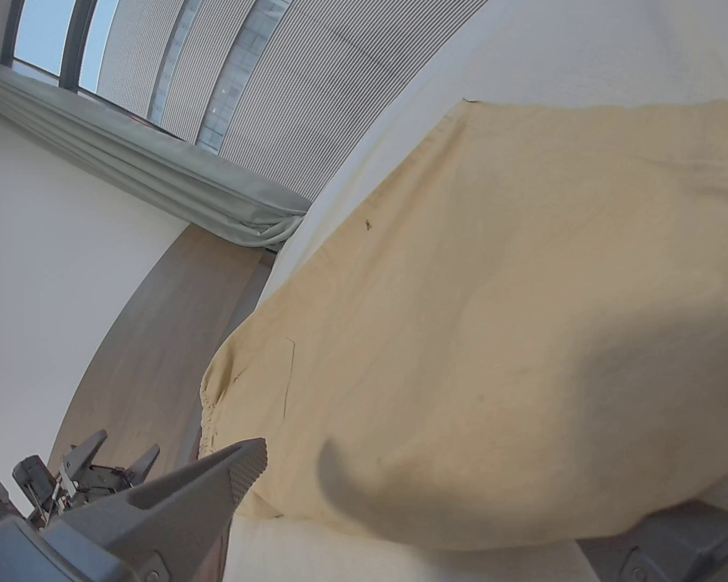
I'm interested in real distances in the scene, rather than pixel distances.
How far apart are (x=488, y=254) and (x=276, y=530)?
23.0 cm

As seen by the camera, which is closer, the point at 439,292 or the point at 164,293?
the point at 439,292

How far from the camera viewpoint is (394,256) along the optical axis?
0.15m

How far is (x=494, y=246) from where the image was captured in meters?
0.09

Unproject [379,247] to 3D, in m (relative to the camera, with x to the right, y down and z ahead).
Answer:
(0.010, -0.028, 0.176)

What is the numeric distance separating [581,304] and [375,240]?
14.0cm

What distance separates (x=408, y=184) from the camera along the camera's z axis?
194mm

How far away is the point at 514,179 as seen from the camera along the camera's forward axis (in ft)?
0.32

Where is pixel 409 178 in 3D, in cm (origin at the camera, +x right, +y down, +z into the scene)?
(3.3, -8.4, 19.5)

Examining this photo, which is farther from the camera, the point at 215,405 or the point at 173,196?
the point at 173,196

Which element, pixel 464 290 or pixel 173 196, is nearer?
pixel 464 290

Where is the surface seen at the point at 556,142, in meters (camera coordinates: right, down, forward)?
(0.076, -0.061, 0.087)

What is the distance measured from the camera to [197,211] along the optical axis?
1126mm

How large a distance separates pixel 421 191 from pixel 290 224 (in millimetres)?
1144

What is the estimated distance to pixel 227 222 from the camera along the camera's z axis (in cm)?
115.2

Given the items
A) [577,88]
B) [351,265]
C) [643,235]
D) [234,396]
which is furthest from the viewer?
[234,396]

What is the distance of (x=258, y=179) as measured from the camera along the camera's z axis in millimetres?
1133

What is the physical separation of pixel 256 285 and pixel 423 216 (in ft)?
3.85

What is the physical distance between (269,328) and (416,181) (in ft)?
0.70

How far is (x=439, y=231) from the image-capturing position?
0.421ft

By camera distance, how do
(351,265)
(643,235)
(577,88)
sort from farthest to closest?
(351,265) → (577,88) → (643,235)

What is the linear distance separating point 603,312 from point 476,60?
350 mm

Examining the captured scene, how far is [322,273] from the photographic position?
0.26 m
